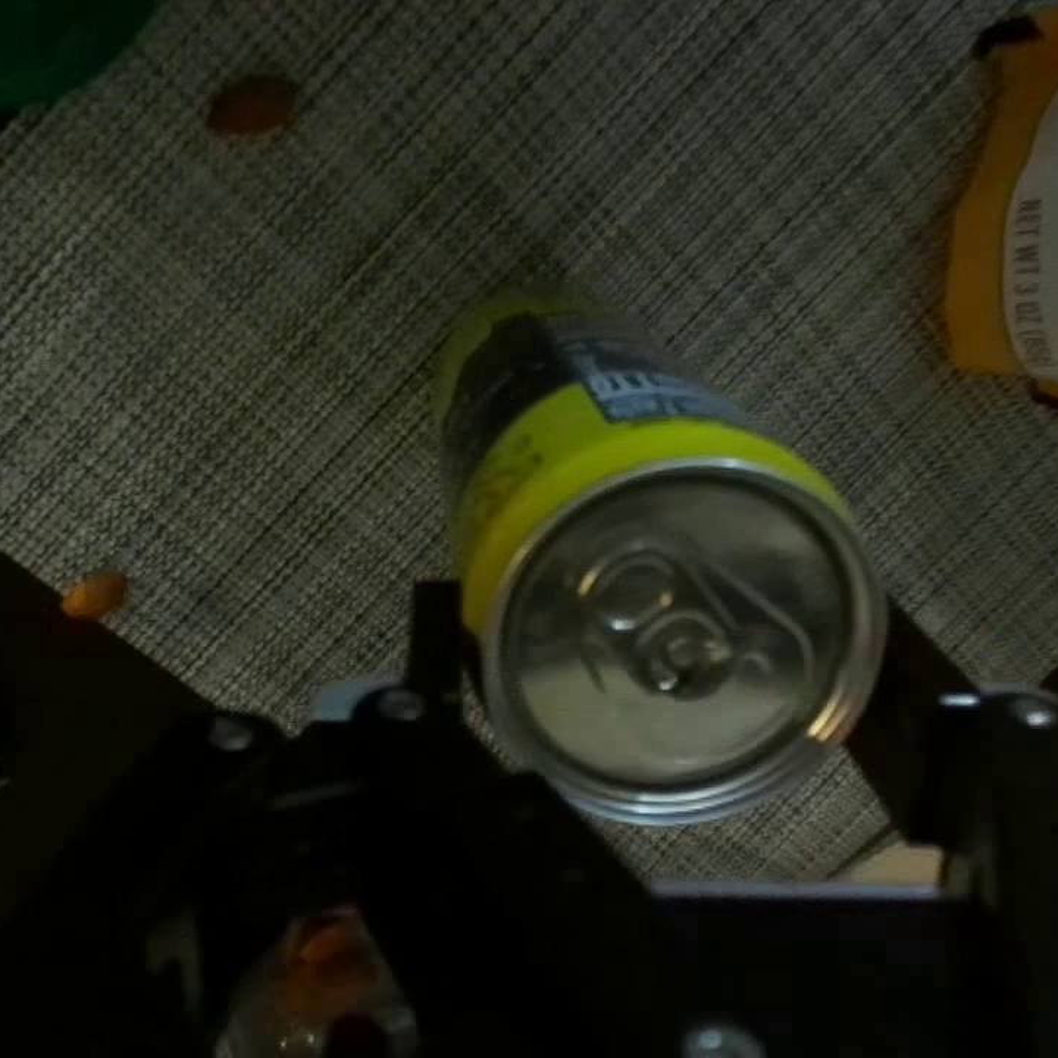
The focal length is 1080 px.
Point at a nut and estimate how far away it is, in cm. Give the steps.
Pixel: (93, 597)
Edge pixels: (67, 616), (127, 576)
Span in pixels = √((127 - 67)² + (616 - 576)²) = 72 px
Real span ≈ 1.9 cm
Distance from the camera = focal length · real span / span in pixels = 1080 · 1.9 / 72 = 28.5 cm
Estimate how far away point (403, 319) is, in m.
0.269
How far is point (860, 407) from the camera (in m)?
0.307
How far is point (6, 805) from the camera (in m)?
0.293
